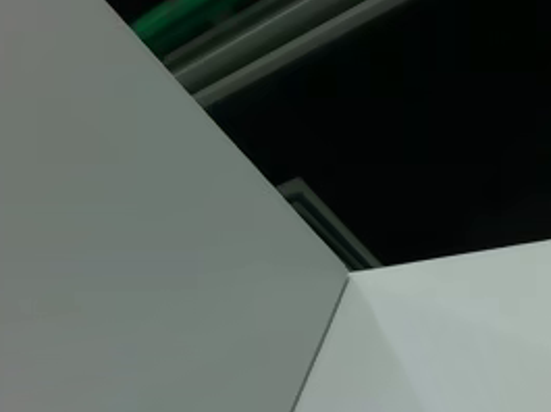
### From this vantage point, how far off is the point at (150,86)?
0.904 metres

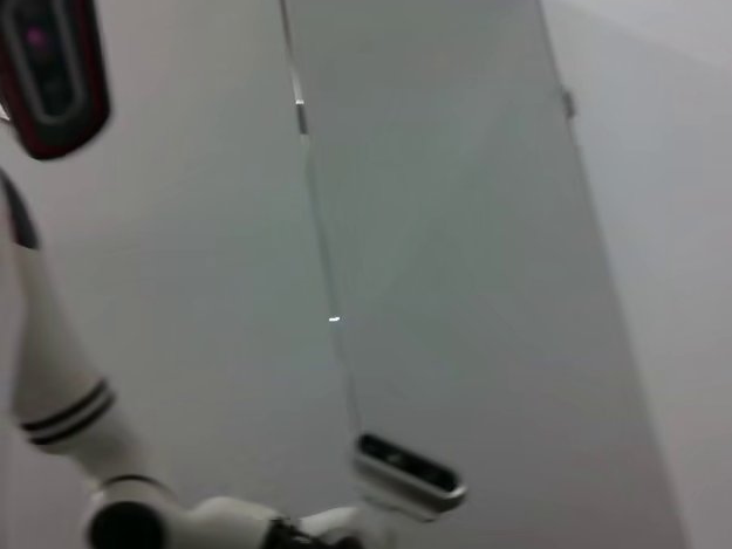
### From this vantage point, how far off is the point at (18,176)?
0.812 metres

